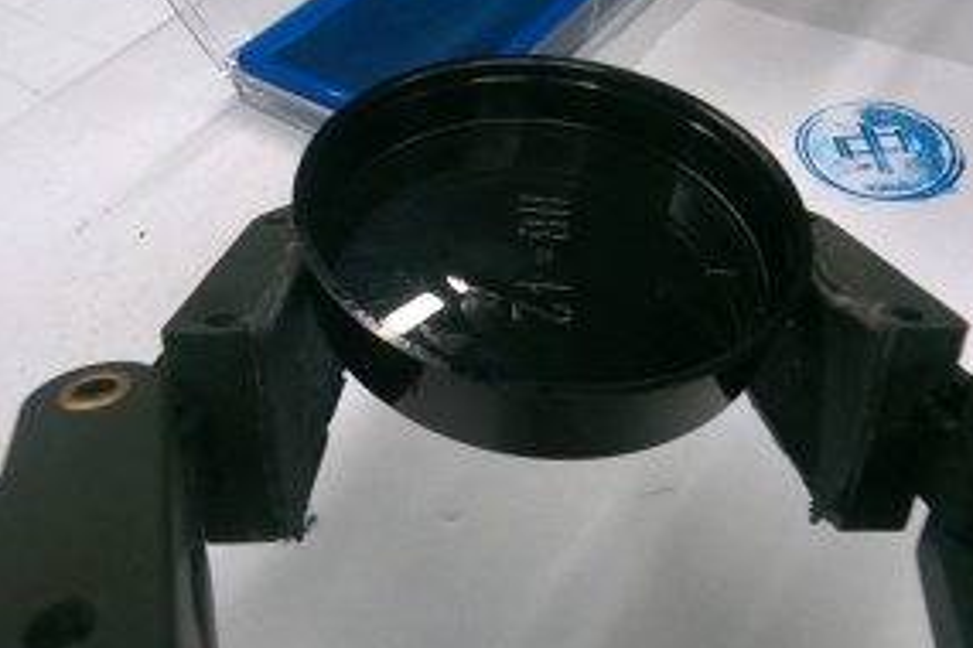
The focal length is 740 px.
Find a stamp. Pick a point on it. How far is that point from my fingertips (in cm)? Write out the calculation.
Where the fingertips would meet: pixel (528, 272), depth ~ 10.8 cm
Stamp: pixel (875, 148), depth ~ 19.8 cm
Ahead = object depth - fingertip depth = 19.8 - 10.8 = 9.0 cm
Right of the fingertips ~ 9.7 cm
Down from the fingertips ~ -3.7 cm
Distance = sqrt(ahead**2 + right**2 + down**2) = sqrt(9.0**2 + 9.7**2 + (-3.7)**2) = 13.7 cm
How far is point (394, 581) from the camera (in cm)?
14.5
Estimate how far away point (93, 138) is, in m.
0.250
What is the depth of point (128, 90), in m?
0.265
